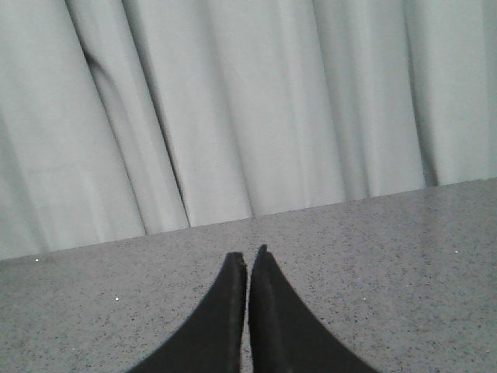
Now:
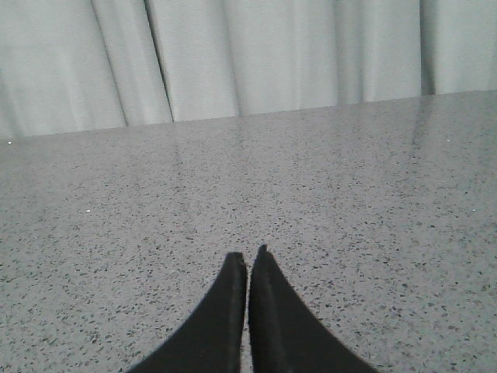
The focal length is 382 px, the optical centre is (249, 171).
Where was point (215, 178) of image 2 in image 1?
hidden
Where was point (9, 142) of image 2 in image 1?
[36, 258]
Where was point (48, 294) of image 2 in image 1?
out of view
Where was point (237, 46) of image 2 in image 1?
[246, 153]
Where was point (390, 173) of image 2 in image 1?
[405, 297]
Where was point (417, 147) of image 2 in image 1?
[427, 260]
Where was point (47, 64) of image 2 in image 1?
[72, 184]
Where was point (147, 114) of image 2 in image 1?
[165, 222]
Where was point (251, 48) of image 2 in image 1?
[259, 155]
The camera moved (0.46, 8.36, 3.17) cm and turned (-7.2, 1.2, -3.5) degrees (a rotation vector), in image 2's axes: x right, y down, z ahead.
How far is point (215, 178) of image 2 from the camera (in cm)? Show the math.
In image 1: hidden, so can't triangulate
Estimated depth ≈ 39.3 cm
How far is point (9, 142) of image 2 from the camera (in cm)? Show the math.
In image 1: (36, 258)
Lens distortion: small
Corrected for the turn = (36, 258) rotated by (7.2, -1.2, 3.5) degrees = (26, 196)
Parallax in y = 196 − 142 = 54 px
Pixels from centre = 196 − 171 = 25 px
Depth = (focal length × move down − pixels from centre × move ahead) ÷ parallax = (382 × 8.36 − 25 × 3.17) ÷ 54 = (3193.52 − 79.25) ÷ 54 = 3114.27 ÷ 54 = 57.7 cm
